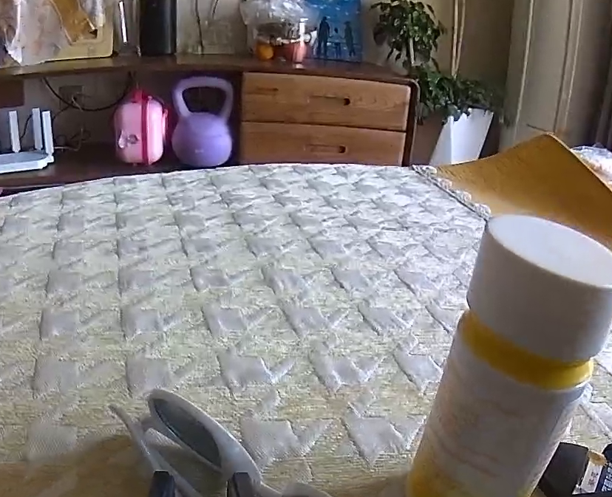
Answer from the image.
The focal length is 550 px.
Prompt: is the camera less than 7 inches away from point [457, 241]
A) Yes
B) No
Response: B

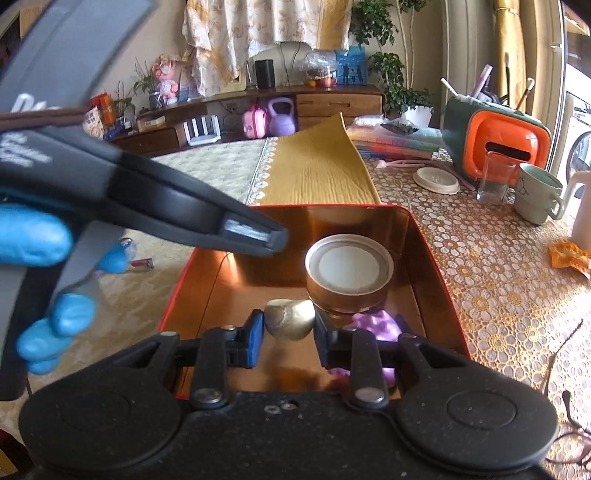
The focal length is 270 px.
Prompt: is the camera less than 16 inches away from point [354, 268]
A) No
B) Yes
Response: B

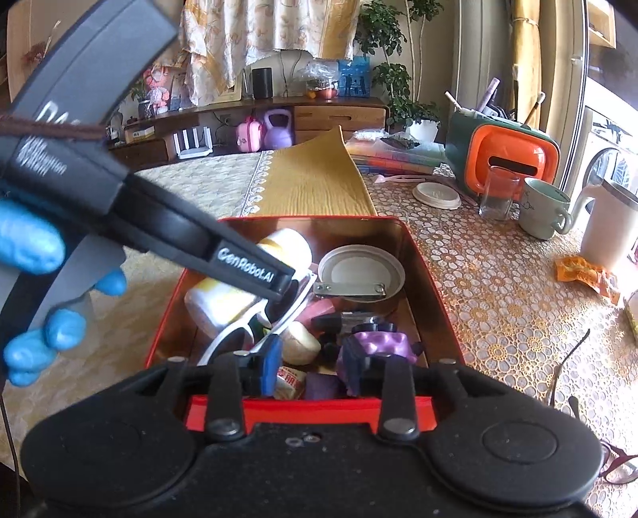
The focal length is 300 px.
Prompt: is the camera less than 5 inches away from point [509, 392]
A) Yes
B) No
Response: A

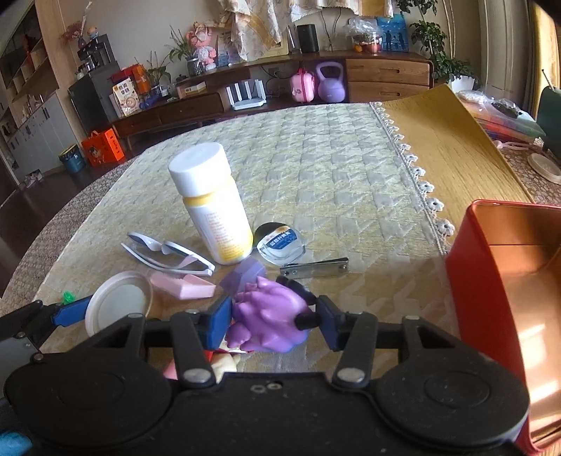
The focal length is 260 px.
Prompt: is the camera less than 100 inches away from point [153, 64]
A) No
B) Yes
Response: B

